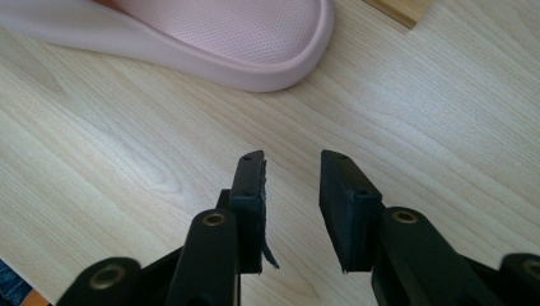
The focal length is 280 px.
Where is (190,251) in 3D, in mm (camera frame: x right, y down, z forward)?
(-17, 21, 59)

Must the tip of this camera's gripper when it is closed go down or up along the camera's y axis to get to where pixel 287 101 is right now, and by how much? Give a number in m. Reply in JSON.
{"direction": "up", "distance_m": 0.043}

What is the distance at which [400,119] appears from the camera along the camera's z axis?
188 millimetres

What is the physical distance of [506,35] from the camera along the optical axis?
187mm

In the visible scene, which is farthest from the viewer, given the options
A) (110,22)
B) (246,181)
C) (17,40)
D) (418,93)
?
(17,40)

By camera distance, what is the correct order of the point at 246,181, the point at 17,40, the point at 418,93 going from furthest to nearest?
the point at 17,40, the point at 418,93, the point at 246,181

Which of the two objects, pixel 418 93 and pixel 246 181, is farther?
pixel 418 93

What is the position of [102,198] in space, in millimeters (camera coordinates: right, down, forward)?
(-120, 33, 198)

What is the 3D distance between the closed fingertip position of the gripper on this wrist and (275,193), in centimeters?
8.1

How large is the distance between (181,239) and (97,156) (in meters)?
0.086

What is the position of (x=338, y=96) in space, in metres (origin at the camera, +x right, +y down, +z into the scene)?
(0.048, -0.039, 0.192)

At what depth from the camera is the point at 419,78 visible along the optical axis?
0.621 ft

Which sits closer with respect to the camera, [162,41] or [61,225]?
[162,41]

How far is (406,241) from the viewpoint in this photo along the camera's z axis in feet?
0.199

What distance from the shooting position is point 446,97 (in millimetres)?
187

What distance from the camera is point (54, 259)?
0.646 feet

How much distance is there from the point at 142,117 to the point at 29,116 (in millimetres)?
88

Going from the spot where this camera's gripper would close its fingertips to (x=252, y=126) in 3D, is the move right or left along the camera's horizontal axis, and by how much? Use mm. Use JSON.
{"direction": "left", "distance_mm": 21}

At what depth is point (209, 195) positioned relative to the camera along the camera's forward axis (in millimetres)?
192

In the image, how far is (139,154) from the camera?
198mm

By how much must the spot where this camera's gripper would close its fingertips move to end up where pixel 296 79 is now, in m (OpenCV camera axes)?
(0.008, -0.053, 0.065)

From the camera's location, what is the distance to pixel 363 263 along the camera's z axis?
0.077m

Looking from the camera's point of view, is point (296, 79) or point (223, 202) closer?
point (223, 202)

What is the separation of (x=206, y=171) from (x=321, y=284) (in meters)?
0.109

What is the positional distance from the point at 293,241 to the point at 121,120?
0.150 meters

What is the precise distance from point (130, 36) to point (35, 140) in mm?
113
